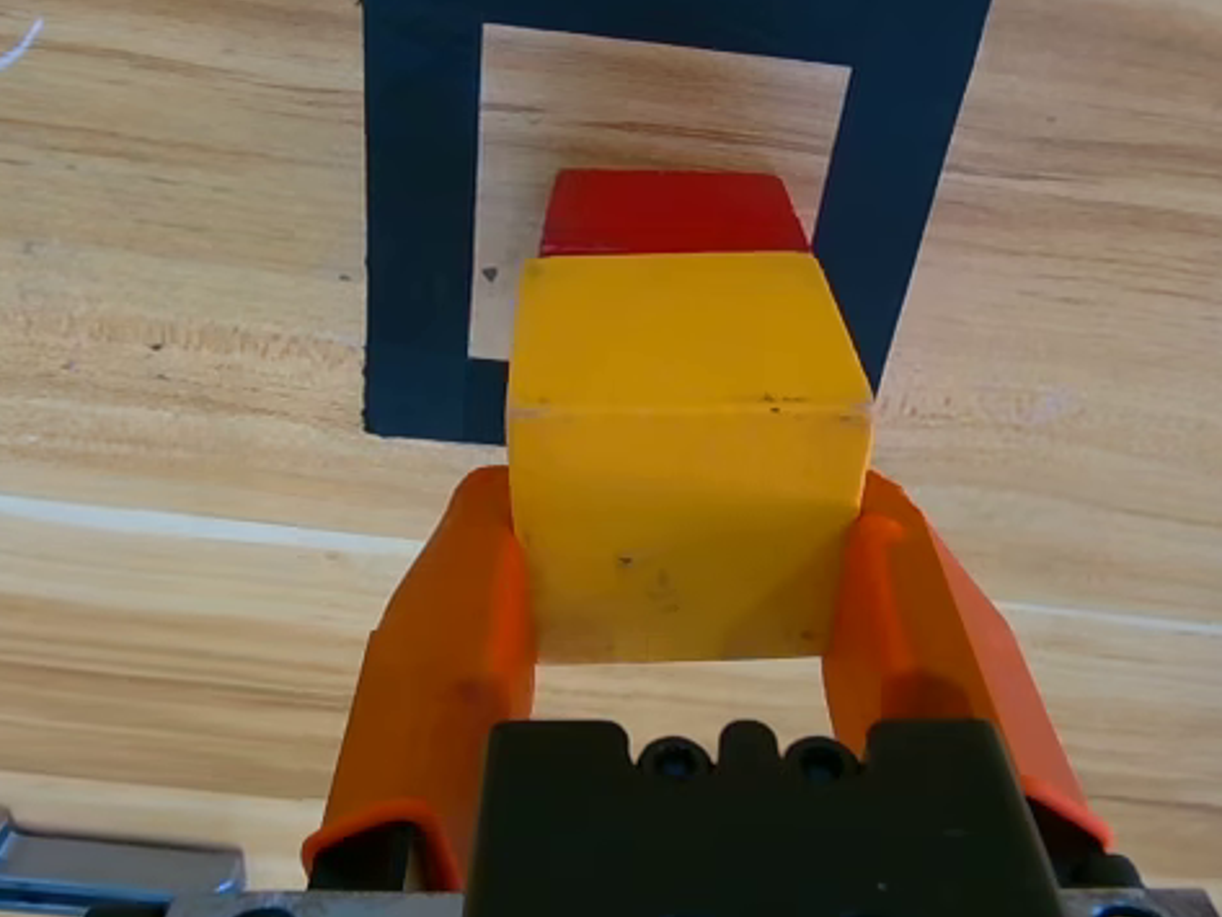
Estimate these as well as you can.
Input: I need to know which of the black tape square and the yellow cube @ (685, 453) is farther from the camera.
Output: the black tape square
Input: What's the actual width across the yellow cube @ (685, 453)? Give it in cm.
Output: 4.2 cm
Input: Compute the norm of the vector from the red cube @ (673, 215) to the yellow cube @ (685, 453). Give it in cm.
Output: 5.6 cm
